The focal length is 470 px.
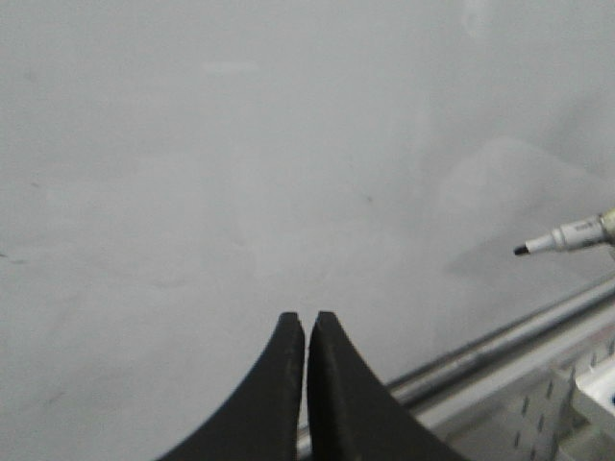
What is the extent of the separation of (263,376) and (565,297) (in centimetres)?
40.3

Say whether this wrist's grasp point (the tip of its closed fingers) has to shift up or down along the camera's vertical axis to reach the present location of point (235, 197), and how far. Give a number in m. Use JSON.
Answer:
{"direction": "up", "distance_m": 0.039}

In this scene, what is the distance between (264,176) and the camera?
0.21m

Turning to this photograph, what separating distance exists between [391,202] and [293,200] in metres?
0.06

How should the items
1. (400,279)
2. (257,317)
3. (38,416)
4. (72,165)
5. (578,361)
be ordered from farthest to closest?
(578,361)
(400,279)
(257,317)
(38,416)
(72,165)

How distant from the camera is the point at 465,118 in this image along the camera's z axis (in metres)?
0.27

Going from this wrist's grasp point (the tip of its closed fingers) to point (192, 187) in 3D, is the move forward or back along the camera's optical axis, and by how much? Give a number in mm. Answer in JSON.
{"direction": "forward", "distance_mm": 74}

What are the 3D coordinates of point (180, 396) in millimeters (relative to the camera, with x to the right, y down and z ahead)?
(-59, 85, 220)

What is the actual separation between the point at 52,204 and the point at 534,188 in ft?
0.95

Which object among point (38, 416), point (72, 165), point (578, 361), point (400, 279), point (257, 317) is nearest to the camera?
point (72, 165)

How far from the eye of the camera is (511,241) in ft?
1.09

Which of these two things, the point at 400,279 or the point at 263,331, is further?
the point at 400,279

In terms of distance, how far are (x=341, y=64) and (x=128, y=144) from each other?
97 millimetres

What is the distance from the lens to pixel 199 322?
0.697 feet

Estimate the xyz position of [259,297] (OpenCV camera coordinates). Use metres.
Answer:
(-0.023, 0.041, 0.226)

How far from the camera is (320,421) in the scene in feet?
0.27

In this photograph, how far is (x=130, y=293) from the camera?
19.1 centimetres

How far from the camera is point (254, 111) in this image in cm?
19.4

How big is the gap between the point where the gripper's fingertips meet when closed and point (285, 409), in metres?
0.04

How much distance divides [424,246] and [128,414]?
0.583ft

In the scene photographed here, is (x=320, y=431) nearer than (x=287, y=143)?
Yes

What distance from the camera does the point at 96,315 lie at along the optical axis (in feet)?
0.61

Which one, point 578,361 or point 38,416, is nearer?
point 38,416

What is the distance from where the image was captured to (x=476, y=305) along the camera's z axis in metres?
0.34

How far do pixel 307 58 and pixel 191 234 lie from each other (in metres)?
0.09

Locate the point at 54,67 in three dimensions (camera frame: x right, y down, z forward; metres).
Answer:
(-0.081, -0.046, 0.153)

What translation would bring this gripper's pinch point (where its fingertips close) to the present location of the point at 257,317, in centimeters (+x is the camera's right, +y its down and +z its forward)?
(-2.4, 1.8, 11.3)
